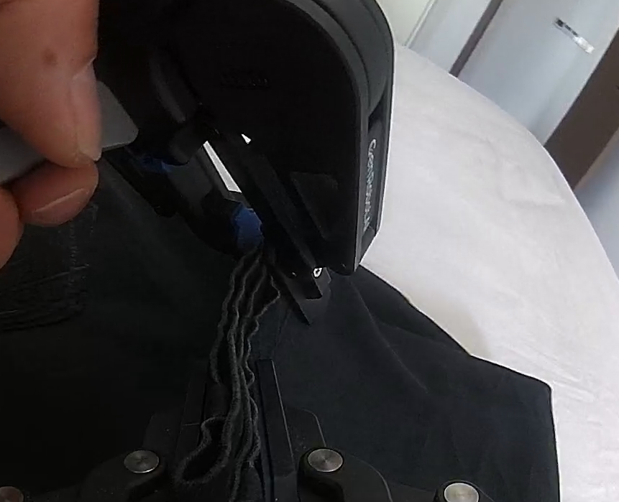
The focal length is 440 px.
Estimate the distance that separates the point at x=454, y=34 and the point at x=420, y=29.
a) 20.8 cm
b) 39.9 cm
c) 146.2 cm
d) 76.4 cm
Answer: b
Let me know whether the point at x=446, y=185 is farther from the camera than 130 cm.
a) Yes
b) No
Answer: b
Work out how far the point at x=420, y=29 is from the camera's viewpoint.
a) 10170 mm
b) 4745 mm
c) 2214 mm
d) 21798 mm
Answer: c
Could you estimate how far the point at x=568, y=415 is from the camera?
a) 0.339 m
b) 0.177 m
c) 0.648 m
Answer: a
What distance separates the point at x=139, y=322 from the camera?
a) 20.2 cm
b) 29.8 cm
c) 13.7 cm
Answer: a
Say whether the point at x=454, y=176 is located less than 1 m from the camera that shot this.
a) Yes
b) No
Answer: a
